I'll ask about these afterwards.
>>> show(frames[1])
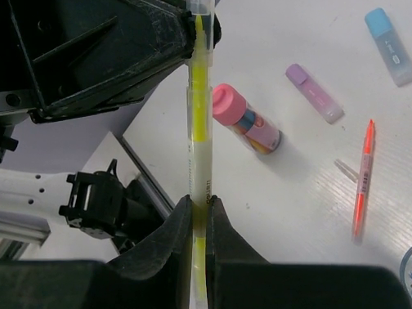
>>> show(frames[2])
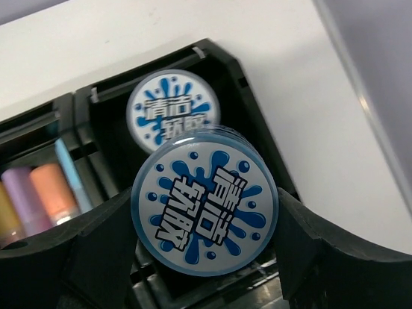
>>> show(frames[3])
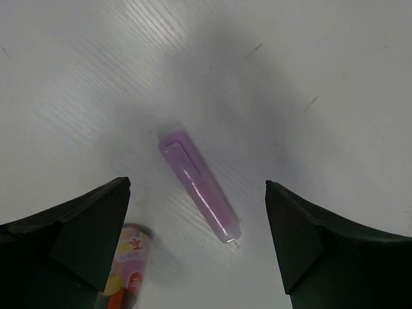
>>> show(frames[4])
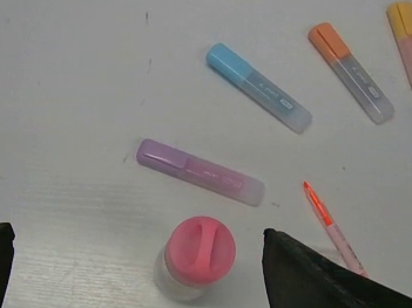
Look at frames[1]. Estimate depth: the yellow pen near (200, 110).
Its depth is about 12.1 centimeters.

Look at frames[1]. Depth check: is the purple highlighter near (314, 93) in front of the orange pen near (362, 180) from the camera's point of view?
no

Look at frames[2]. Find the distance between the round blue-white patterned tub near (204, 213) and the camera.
Maybe 12.5 centimeters.

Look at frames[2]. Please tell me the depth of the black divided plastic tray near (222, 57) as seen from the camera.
Somewhere near 22.1 centimeters.

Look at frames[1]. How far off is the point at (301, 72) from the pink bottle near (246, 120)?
They're about 12.8 centimeters apart.

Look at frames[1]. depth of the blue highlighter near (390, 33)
Estimated at 39.1 centimeters.

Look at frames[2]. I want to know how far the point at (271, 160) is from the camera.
20.6 centimeters.

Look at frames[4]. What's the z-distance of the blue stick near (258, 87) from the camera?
45.4 centimeters, roughly.

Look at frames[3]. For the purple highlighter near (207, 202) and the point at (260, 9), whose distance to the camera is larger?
The purple highlighter near (207, 202) is further.

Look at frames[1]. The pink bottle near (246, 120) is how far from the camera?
39.3 centimeters from the camera.

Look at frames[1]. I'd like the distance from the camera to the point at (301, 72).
About 45.4 centimeters from the camera.

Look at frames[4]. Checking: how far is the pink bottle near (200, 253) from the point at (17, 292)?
Roughly 19.0 centimeters in a straight line.

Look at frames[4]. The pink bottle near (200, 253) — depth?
Its depth is about 27.2 centimeters.

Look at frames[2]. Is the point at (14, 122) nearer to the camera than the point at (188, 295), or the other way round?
The point at (188, 295) is in front.

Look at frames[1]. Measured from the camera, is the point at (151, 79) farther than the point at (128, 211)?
no

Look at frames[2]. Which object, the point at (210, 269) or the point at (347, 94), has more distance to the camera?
The point at (347, 94).

